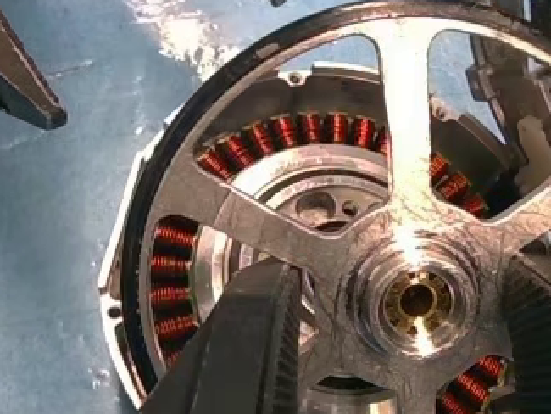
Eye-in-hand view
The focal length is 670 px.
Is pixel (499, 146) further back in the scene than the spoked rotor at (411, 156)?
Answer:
yes
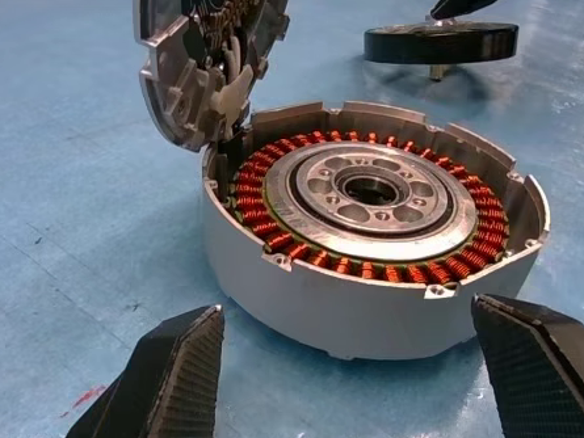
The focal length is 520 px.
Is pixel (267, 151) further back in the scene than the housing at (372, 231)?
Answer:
yes
